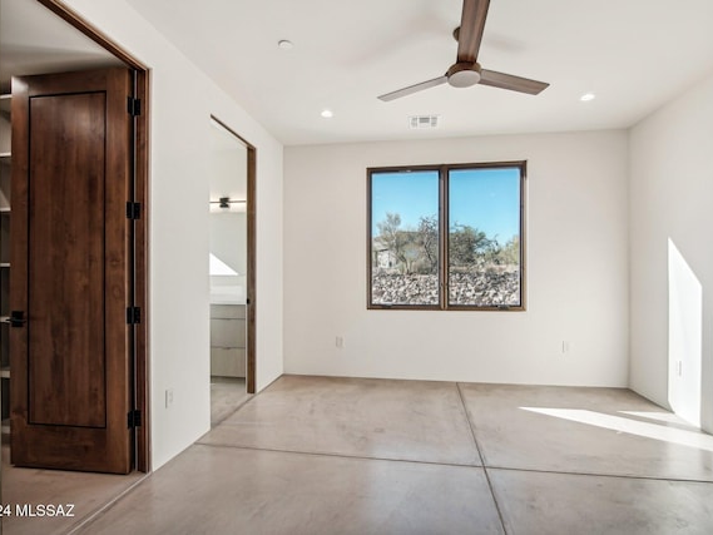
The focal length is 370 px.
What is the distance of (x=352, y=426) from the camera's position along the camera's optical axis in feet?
9.98

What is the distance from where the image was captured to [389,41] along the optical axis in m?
2.43

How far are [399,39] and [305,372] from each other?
11.7 feet

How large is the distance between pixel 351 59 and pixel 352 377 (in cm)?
327

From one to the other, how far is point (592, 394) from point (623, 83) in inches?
115

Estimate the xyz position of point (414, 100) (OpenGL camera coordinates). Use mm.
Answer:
(513, 1472, -3280)

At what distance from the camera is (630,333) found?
3.91m

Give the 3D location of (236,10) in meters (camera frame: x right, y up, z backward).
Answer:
(-0.69, 1.48, -2.16)

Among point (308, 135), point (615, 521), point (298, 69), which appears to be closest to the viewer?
point (615, 521)

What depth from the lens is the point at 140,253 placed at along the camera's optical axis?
2321 mm

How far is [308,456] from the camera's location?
2.55 meters

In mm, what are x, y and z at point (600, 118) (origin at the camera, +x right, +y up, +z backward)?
(2430, 1481, -3640)

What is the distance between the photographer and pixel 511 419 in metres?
3.15

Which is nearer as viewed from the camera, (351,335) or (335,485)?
(335,485)

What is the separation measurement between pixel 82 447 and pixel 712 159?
487cm

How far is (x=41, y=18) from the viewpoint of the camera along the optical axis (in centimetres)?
194

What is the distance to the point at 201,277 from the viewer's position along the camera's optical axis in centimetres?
284

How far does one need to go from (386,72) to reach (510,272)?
2.57 m

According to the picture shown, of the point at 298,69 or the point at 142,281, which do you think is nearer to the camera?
the point at 142,281

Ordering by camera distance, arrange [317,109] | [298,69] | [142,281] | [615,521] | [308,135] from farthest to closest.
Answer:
[308,135]
[317,109]
[298,69]
[142,281]
[615,521]

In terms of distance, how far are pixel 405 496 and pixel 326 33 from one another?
2.81 metres

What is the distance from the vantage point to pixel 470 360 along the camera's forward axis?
4190 millimetres

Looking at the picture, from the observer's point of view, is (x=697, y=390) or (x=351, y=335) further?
(x=351, y=335)
